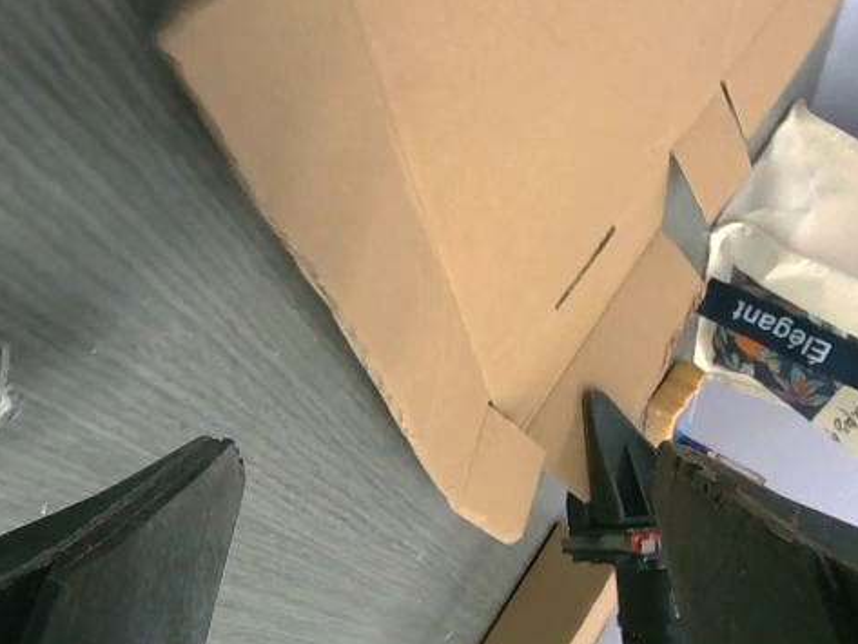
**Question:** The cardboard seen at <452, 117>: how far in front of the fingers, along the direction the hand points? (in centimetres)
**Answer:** 12.0cm.

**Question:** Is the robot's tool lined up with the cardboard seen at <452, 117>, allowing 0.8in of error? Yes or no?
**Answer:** yes

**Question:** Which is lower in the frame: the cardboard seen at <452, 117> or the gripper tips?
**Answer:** The gripper tips.

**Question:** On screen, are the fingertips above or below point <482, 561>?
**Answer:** Above.

